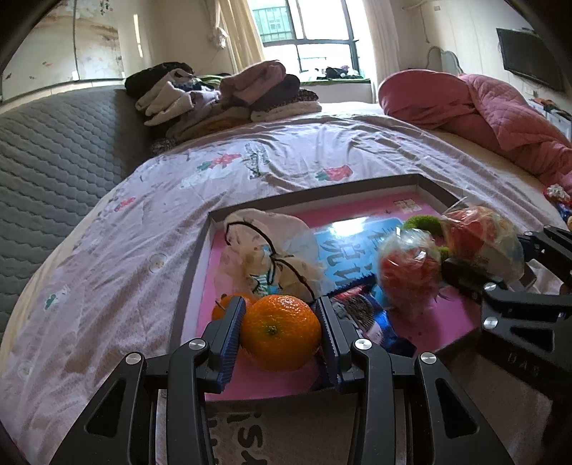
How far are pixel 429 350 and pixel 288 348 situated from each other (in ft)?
0.352

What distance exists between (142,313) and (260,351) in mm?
168

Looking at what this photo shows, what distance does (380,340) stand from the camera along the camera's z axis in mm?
109

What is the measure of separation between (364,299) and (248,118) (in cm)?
117.7

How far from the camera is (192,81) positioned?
100.0 cm

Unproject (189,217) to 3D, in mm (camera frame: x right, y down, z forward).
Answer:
(-141, -42, 314)

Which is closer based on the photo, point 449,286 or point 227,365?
point 227,365

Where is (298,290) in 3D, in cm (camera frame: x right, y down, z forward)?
(1.1, 3.1, 15.1)

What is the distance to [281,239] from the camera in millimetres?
162

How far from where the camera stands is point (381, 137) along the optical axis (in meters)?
0.467

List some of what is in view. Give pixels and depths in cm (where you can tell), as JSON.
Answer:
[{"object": "orange", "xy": [281, 333], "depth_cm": 9.2}, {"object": "shallow tray", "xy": [315, 190], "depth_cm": 27.5}, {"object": "pink quilt", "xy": [483, 118]}, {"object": "blue sheet", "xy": [354, 247], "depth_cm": 21.4}, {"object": "cloth toy", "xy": [265, 254], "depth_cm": 16.2}]

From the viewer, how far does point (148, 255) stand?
0.261 m

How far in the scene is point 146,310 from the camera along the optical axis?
191 mm

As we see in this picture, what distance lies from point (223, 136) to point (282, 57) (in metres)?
2.846

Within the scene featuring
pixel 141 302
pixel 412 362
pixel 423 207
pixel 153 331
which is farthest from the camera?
pixel 423 207

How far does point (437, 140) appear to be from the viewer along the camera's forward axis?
40.1 centimetres

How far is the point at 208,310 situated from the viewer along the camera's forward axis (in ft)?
0.598

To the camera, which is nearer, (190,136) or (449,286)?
(449,286)
